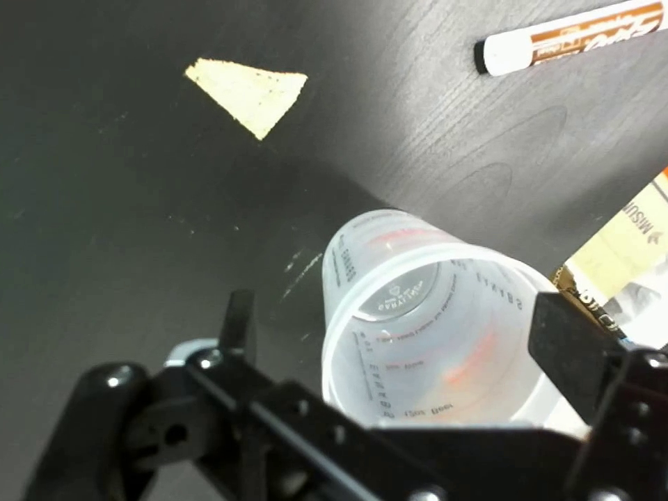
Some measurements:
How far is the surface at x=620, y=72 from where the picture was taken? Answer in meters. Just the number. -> 0.276
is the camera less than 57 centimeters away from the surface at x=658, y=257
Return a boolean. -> False
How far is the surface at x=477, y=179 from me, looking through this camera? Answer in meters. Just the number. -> 0.284
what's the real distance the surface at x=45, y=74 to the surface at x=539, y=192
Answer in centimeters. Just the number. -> 26.3
